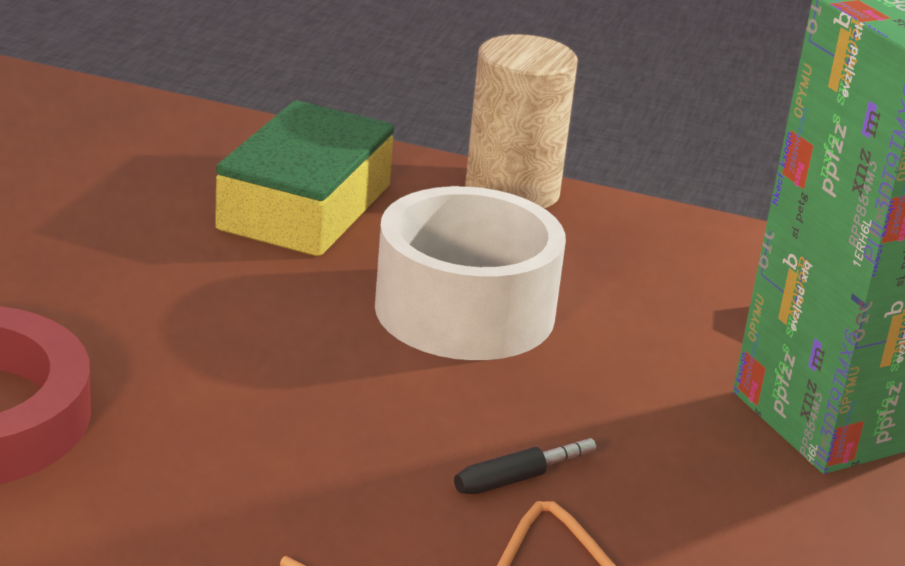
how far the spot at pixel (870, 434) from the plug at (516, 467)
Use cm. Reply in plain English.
approx 16.7 cm
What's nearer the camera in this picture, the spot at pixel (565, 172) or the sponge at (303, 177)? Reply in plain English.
Pretty sure it's the sponge at (303, 177).
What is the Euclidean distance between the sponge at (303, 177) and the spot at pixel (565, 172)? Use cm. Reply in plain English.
Close to 155.0 cm.
